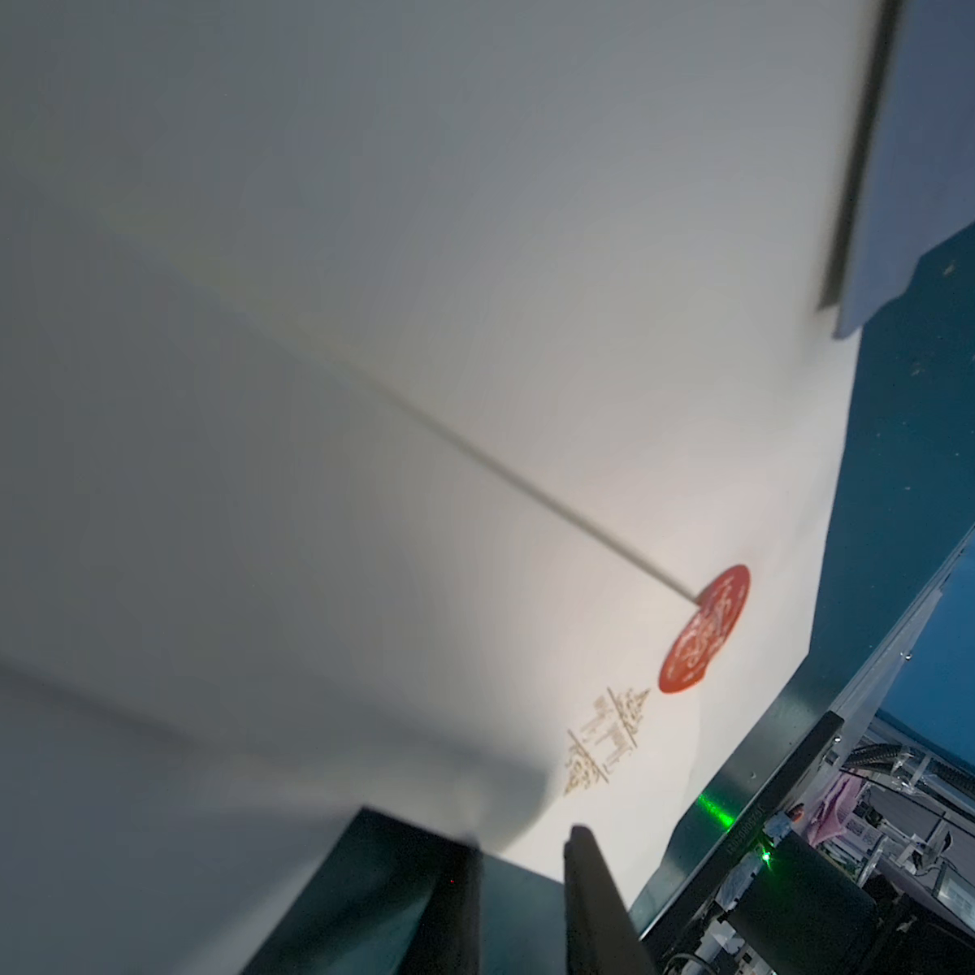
Give me the fingertip distance to the envelope near (597, 422). Give it in inches. Round it.
about 3 inches
